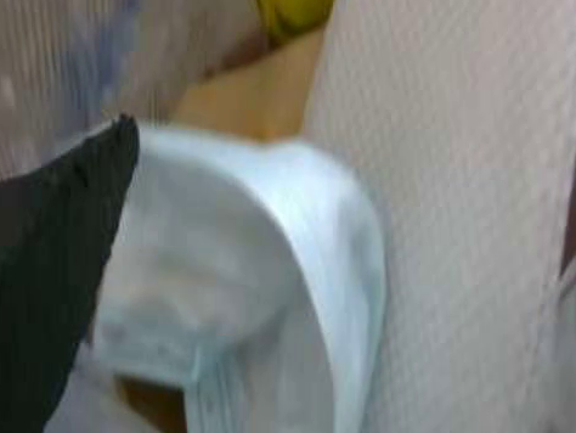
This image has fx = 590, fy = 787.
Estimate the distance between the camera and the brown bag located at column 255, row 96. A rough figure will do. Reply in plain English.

The camera is 27cm from the brown bag located at column 255, row 96.

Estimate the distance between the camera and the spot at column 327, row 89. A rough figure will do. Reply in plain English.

The camera is 22cm from the spot at column 327, row 89.

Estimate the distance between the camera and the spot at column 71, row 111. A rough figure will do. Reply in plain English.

The camera is 25cm from the spot at column 71, row 111.

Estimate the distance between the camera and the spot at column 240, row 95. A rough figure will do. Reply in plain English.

The camera is 27cm from the spot at column 240, row 95.

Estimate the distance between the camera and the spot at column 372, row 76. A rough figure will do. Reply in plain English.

The camera is 21cm from the spot at column 372, row 76.

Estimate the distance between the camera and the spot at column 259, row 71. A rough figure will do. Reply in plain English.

The camera is 28cm from the spot at column 259, row 71.

